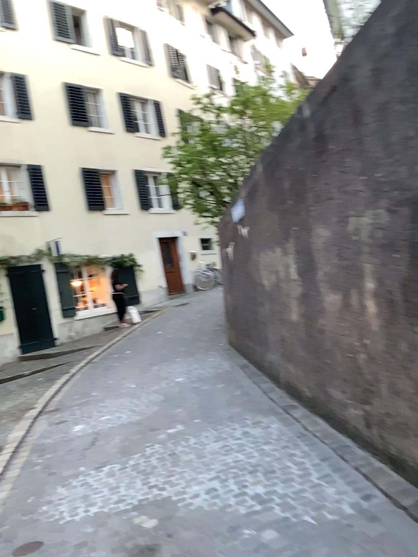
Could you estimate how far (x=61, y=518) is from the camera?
3.93 m

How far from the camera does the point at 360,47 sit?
356 cm

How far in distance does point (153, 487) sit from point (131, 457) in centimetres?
86

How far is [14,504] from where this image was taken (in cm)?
442

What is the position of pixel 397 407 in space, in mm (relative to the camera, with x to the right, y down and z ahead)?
(1097, 751, 3451)

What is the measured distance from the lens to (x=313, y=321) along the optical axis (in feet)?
15.9

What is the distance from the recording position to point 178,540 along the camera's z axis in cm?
328

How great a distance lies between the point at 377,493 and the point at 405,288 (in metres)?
1.17

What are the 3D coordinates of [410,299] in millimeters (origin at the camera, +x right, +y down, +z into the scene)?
(1093, 113, 3182)

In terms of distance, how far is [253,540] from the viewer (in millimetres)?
3108

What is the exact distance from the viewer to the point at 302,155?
492 cm

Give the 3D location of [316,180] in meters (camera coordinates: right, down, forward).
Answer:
(0.84, -0.77, 4.57)

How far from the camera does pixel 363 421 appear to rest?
157 inches

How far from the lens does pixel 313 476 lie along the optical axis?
150 inches

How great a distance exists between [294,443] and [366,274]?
154cm
